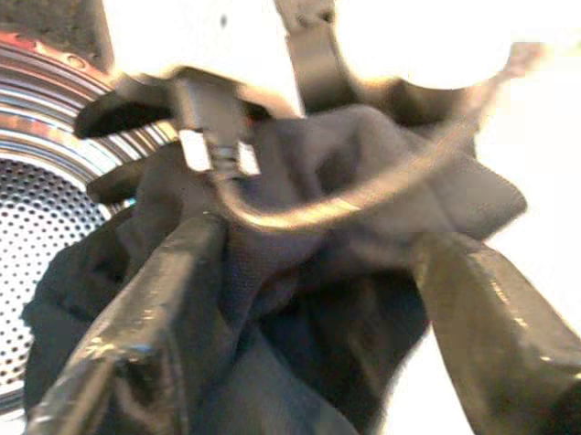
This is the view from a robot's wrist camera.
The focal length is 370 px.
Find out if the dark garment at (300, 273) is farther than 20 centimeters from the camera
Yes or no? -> No
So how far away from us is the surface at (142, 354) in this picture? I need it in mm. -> 53 millimeters or so.
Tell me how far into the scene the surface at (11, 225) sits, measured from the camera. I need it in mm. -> About 504 millimeters from the camera.
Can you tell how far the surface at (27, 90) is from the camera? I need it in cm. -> Close to 50.0 centimeters.
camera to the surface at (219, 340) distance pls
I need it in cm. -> 8.2 centimeters, roughly.
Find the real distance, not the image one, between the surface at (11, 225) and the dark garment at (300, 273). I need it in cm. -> That's roughly 55.2 centimeters.
